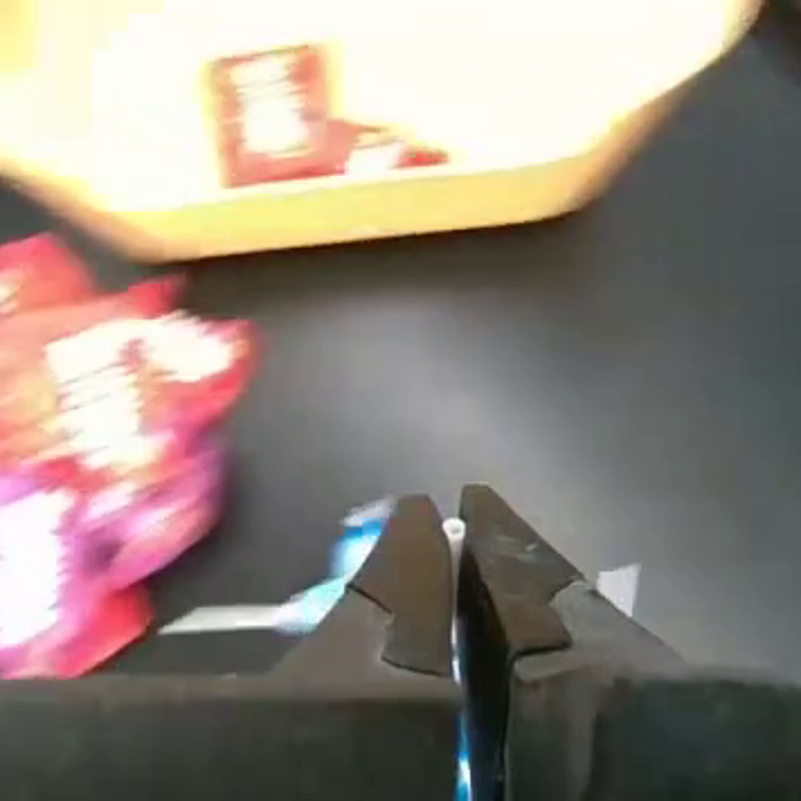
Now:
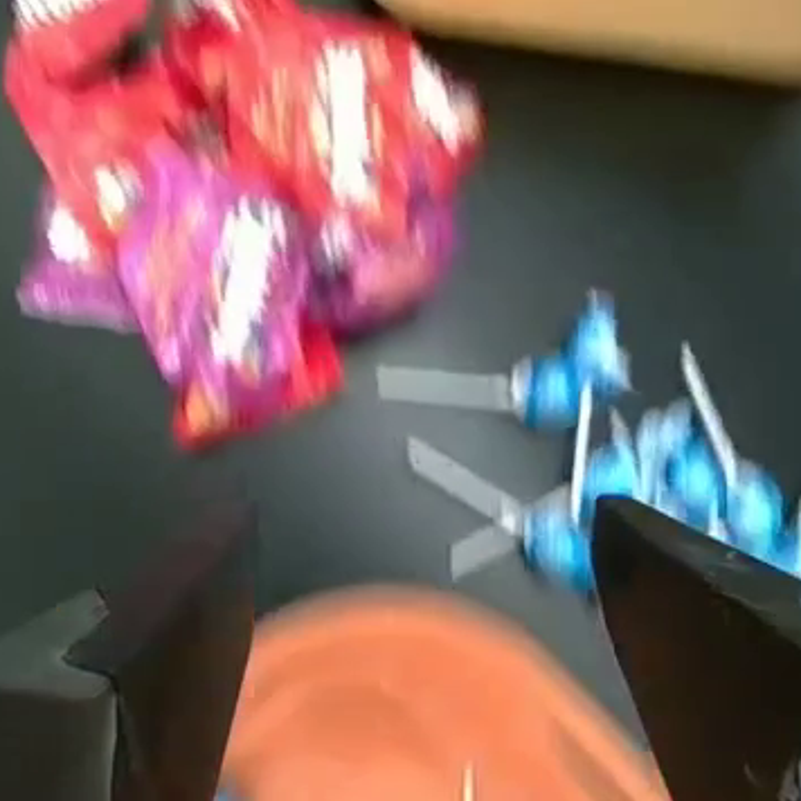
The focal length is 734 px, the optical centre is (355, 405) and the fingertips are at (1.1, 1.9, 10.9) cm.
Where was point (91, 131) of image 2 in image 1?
out of view
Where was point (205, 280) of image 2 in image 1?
out of view
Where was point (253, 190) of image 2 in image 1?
[27, 478]
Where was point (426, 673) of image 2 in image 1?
out of view
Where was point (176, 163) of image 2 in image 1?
out of view
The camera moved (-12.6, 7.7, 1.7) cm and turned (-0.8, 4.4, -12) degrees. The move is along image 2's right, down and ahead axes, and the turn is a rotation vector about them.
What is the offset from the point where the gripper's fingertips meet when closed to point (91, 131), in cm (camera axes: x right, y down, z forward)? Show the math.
In image 1: out of view, so can't triangulate
Depth by eye ≈ 29.5 cm
Right of the camera = (x - centre x) * depth / focal length = (91 - 355) * 29.5 / 734 = -10.6 cm
Down from the camera = (y - centre y) * depth / focal length = (131 - 405) * 29.5 / 734 = -11.0 cm
Offset = (right, down, depth) - fingertips = (-10.6, -11.0, 29.5) - (1.1, 1.9, 10.9) = (-11.7, -12.9, 18.6) cm
Would the fingertips close on that exact spot? no
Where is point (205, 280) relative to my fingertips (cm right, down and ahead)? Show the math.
In image 1: out of view, so can't triangulate
Depth by eye ≈ 26.5 cm
Right of the camera = (x - centre x) * depth / focal length = (205 - 355) * 26.5 / 734 = -5.4 cm
Down from the camera = (y - centre y) * depth / focal length = (280 - 405) * 26.5 / 734 = -4.5 cm
Offset = (right, down, depth) - fingertips = (-5.4, -4.5, 26.5) - (1.1, 1.9, 10.9) = (-6.5, -6.4, 15.6) cm
Would the fingertips close on that exact spot? no
